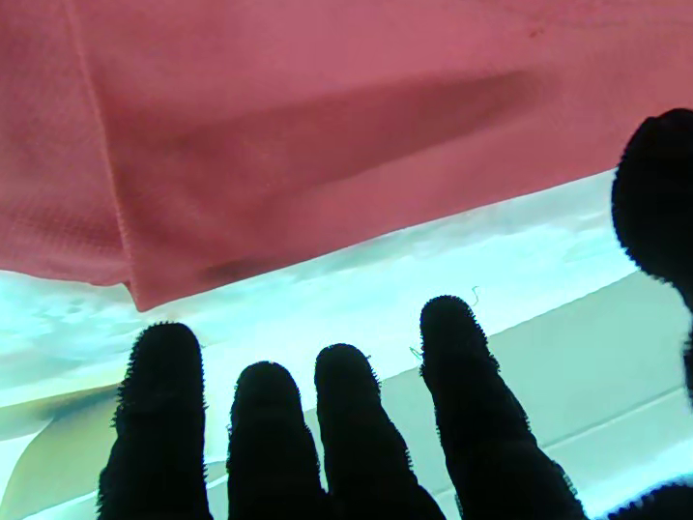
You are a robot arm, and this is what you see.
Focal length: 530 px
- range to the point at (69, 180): 120 millimeters
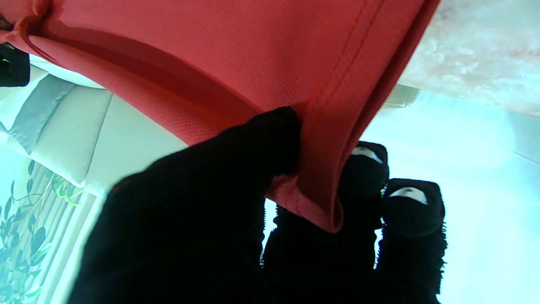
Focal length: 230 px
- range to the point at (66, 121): 548 millimeters
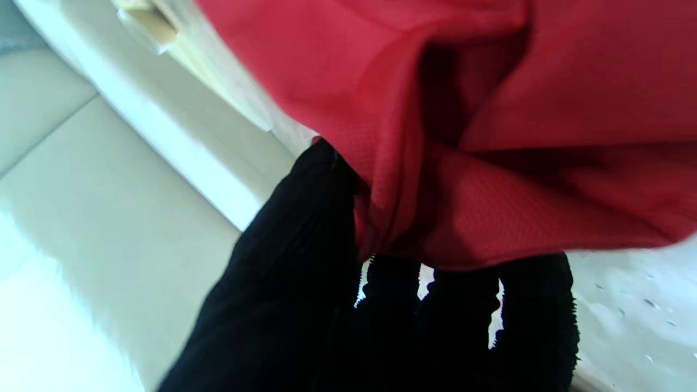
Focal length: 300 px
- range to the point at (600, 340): 154 millimeters
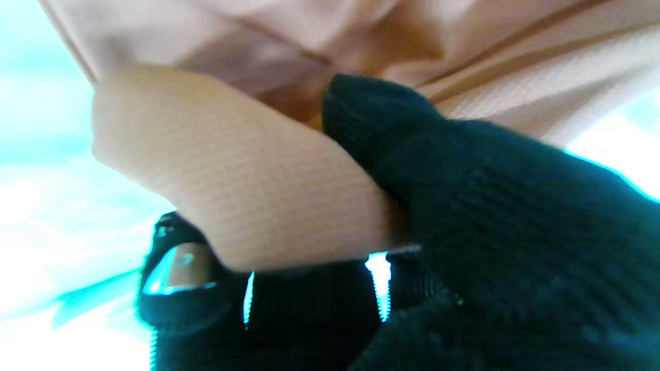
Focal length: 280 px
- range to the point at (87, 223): 202 millimeters
